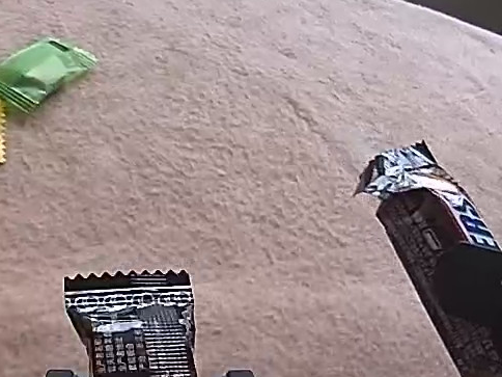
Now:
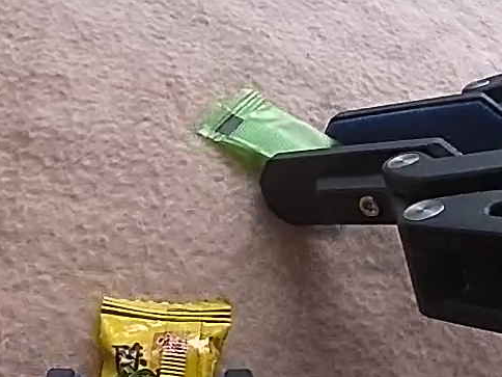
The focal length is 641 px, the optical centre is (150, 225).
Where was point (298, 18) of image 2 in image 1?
out of view
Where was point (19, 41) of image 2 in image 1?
out of view
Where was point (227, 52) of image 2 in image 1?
[99, 14]
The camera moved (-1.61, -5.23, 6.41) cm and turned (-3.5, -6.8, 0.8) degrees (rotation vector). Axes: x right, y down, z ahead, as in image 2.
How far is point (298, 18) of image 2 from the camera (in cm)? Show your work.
Match in image 1: out of view, so can't triangulate
Estimated depth ≈ 21.6 cm
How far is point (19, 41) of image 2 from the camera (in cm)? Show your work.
Match in image 1: out of view, so can't triangulate
Estimated depth ≈ 18.0 cm
